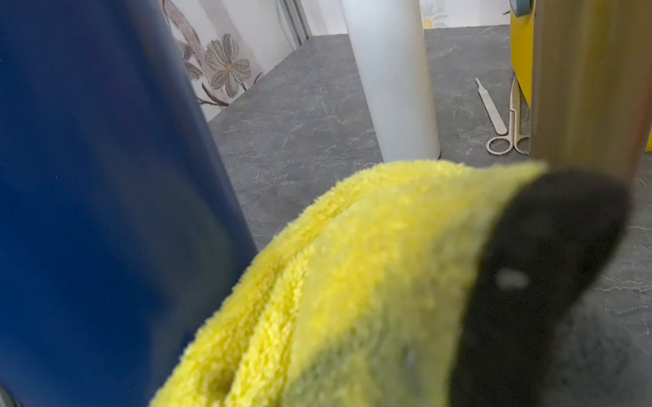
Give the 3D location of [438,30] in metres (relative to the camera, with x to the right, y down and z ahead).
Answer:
(0.202, -0.287, 0.613)

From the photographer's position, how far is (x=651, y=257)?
0.240m

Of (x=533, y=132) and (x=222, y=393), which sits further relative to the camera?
(x=533, y=132)

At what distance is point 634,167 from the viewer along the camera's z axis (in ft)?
0.672

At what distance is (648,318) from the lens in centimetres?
21.6

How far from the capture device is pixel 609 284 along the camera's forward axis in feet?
0.782

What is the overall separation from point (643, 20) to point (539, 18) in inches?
1.71

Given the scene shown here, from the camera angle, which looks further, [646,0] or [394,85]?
[394,85]

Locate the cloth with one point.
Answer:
(327, 316)

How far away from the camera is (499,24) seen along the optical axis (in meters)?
0.583

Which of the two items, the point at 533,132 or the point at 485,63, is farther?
the point at 485,63

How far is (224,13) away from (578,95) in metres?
0.672

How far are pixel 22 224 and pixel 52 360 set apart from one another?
0.105 feet

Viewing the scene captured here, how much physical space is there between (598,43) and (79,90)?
0.203m

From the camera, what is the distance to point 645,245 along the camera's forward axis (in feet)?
0.806

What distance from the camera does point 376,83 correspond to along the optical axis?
32.4 cm

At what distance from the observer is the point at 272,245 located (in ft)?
0.284

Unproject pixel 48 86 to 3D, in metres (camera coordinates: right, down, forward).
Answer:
(-0.048, -0.019, 0.064)
